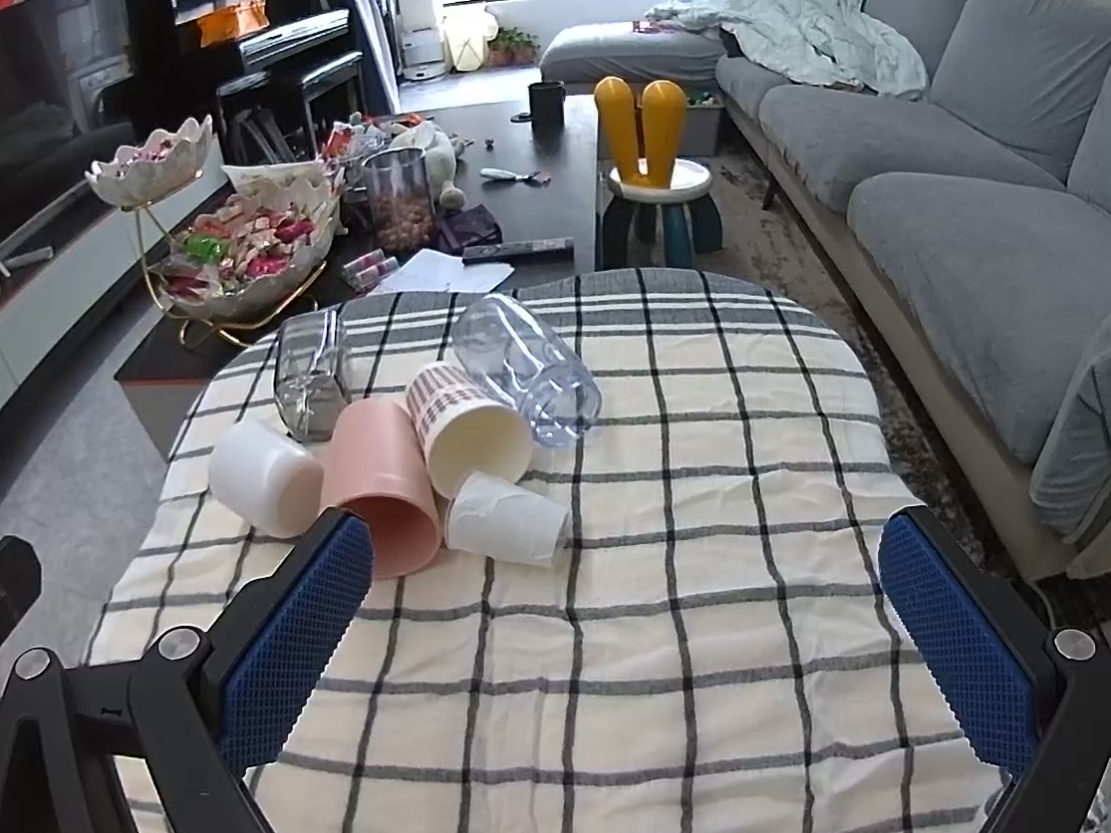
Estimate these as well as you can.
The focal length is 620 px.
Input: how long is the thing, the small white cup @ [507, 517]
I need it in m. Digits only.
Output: 0.066
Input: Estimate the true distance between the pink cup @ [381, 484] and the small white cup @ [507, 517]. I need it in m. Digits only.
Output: 0.073
